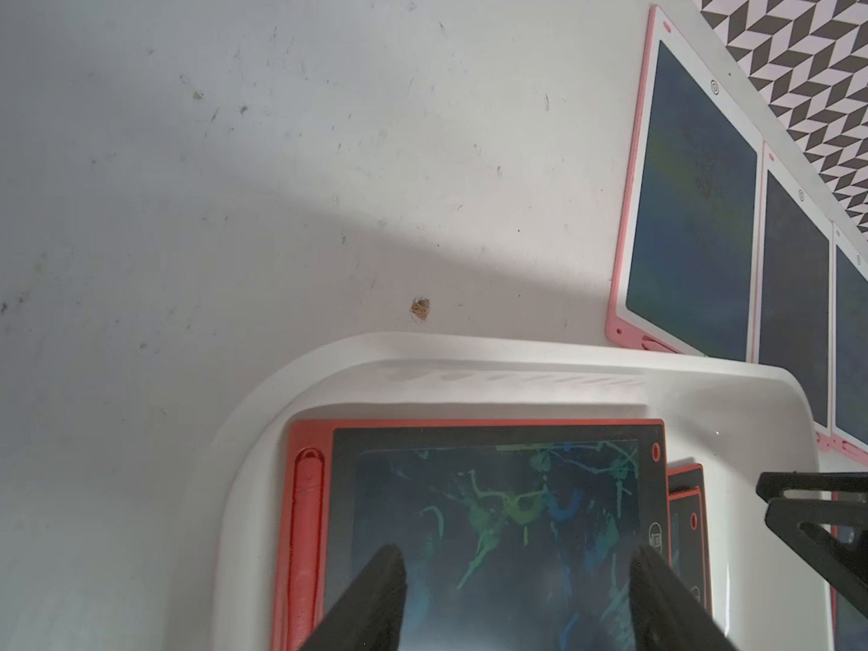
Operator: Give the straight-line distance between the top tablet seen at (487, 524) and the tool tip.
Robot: 101 mm, roughly.
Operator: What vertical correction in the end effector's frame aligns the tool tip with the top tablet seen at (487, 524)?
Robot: Shift 71 mm down.
